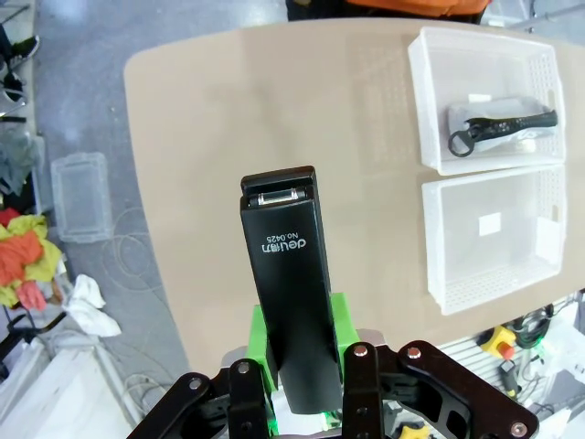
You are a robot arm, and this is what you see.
1. Any idea how wide the black stapler near (288,283) is? Round it.
3 cm.
2. what is distance of the table near (273,101) to the camera
Round it.
46 cm.
3. Let me know the depth of the black stapler near (288,283). Round it.
12 cm.
